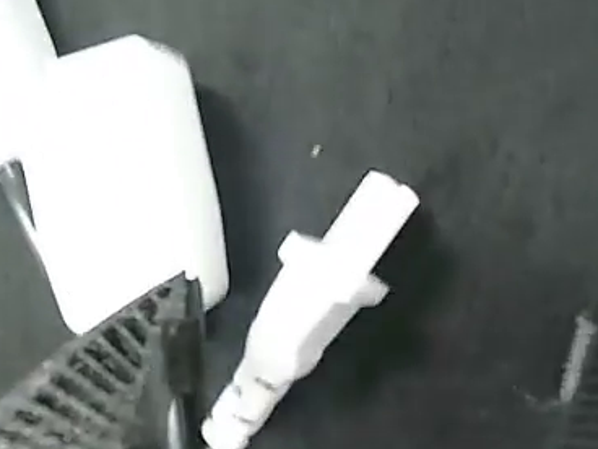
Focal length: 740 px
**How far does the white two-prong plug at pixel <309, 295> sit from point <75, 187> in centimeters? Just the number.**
4.9

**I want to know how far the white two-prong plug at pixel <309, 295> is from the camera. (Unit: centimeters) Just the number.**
12.2

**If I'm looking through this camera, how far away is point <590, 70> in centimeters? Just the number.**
12.9

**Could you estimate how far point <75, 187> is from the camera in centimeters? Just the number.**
13.6

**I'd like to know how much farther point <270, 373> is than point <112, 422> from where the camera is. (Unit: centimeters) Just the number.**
3.2

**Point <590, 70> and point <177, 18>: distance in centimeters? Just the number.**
7.9

